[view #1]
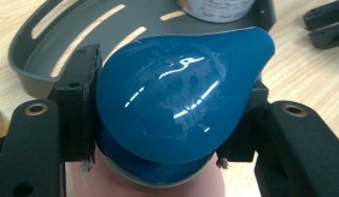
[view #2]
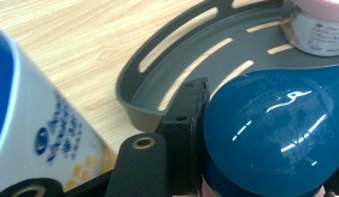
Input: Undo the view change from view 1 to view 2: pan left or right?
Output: right
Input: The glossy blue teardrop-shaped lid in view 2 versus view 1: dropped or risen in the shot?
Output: dropped
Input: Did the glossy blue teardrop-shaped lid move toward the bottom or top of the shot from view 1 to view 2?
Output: bottom
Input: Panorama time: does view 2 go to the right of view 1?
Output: no
